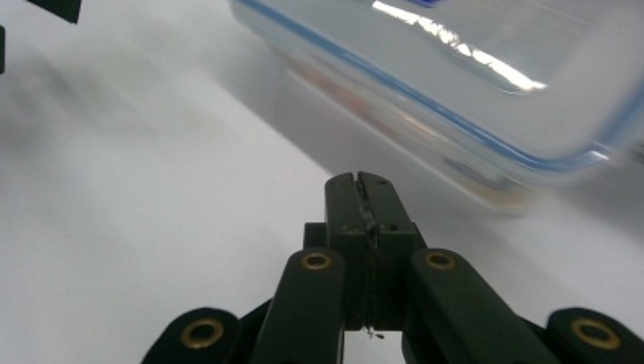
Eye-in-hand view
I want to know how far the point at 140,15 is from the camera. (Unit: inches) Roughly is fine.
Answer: 12 inches.
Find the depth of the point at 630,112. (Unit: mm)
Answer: 182 millimetres from the camera.
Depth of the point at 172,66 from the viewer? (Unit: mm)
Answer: It's 261 millimetres away.
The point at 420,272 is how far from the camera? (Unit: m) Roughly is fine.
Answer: I'd say 0.07 metres.
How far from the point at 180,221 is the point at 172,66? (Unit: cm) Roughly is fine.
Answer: Roughly 13 centimetres in a straight line.
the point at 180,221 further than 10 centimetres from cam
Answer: Yes
